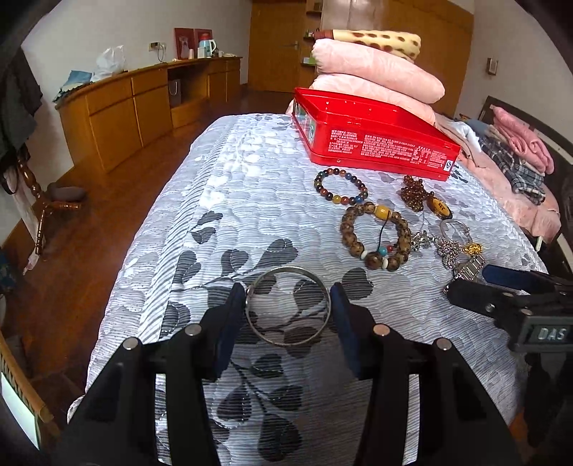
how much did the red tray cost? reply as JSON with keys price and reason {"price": null, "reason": "can't tell, a photo doesn't show what the tray cost"}
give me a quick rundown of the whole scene A bedroom with a pale quilted bedspread printed with dark leaves, and black gripper fingers reaching in around a thin round metal-rimmed item. Beaded bracelets and some metal trinkets lie further up the bed, near a red plastic tray and a stack of folded pink bedding. Wooden cabinets and a dark wood floor are visible behind.
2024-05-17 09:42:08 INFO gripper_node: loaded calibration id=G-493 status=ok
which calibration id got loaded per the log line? The loaded calibration id is G-493.
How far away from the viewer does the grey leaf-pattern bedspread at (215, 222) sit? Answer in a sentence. The camera sees the grey leaf-pattern bedspread at (215, 222) at a depth of 0.176 m.
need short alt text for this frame Black robot gripper over a leaf-patterned bed with bracelets and a red tray.
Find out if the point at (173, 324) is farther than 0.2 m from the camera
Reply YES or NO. NO
